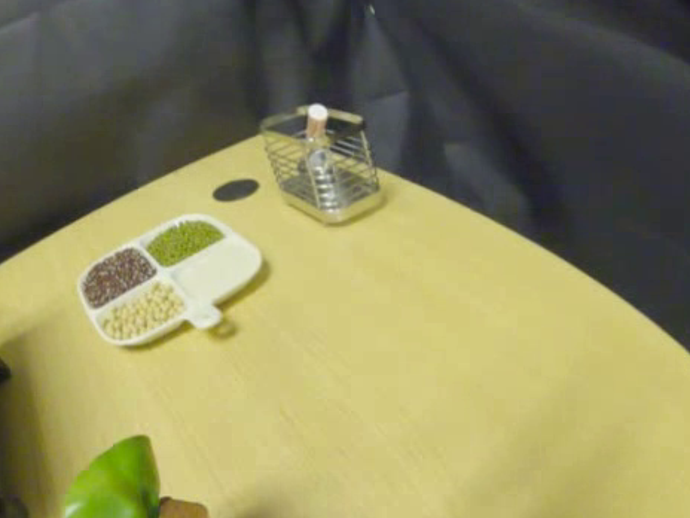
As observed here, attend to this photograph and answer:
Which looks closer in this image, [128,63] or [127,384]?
[127,384]

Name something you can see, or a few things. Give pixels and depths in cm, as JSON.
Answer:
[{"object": "pale wooden tabletop", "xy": [449, 423], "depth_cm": 28.0}, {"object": "small white-capped bottle", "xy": [318, 143], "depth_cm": 42.8}, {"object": "white divided dish", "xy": [170, 277], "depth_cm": 40.3}, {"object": "small dark oval grommet", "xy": [235, 189], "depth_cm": 55.1}]

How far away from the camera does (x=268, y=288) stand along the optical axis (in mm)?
388

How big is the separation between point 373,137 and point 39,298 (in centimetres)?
60.4

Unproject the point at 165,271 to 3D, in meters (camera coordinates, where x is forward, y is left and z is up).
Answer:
(0.410, 0.156, -0.011)

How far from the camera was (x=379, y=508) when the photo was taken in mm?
236

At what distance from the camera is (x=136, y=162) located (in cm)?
60.7

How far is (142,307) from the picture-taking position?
0.374m

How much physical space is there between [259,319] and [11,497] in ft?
0.758

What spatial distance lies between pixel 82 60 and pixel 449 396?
1.857ft

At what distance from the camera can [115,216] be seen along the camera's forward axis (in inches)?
21.22

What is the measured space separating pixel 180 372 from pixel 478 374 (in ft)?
0.675

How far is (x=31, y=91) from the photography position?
47.9 cm

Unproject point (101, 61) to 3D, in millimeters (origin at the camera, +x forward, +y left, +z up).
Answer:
(516, 260, 302)

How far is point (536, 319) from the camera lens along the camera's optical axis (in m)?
0.347

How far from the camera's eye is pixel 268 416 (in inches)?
11.23

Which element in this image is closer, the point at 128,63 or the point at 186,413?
the point at 186,413

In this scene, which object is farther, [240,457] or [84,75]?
[84,75]
